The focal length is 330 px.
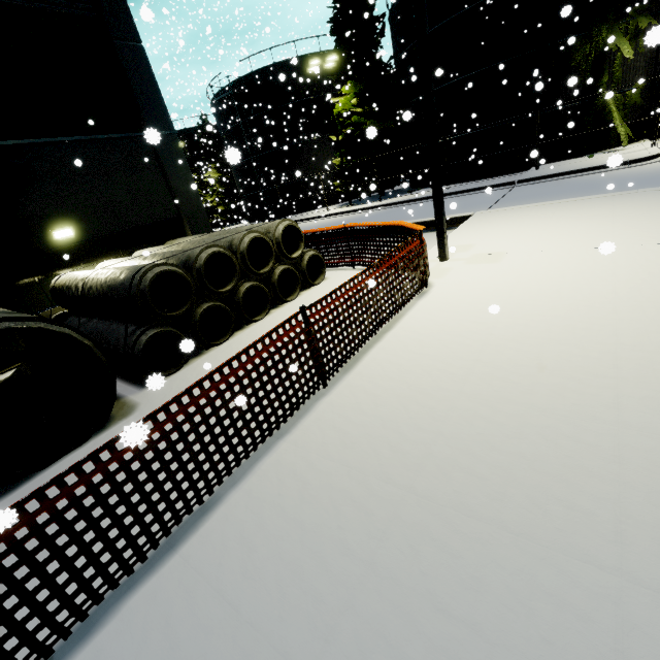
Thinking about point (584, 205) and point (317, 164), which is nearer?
point (584, 205)

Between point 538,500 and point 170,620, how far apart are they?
2582 millimetres

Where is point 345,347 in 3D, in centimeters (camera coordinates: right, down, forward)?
(21, 23, 439)

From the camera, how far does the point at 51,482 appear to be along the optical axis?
6.72 feet

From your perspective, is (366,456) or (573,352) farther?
(573,352)

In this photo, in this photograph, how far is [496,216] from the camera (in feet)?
34.7

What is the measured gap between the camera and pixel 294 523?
8.40 ft

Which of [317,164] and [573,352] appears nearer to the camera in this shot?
[573,352]

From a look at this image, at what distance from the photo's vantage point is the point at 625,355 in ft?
11.1

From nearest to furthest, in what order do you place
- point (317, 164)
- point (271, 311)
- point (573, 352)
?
1. point (573, 352)
2. point (271, 311)
3. point (317, 164)

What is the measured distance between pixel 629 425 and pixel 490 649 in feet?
6.69

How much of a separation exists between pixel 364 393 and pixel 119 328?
4908mm

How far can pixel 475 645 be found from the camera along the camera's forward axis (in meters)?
1.70

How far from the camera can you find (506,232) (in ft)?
28.1

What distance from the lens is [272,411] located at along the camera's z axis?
11.3 feet

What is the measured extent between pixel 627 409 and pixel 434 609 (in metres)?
2.30

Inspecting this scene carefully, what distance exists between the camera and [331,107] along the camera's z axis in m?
24.6

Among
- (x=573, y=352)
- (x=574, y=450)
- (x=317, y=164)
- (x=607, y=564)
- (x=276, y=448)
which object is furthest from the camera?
(x=317, y=164)

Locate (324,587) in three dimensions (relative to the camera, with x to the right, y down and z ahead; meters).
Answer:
(-0.04, 1.64, 2.10)

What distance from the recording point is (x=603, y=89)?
17953 mm

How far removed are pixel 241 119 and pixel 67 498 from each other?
36484mm

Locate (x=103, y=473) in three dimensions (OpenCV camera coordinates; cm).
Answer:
(-155, 99, 226)

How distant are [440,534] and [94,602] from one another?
8.07ft
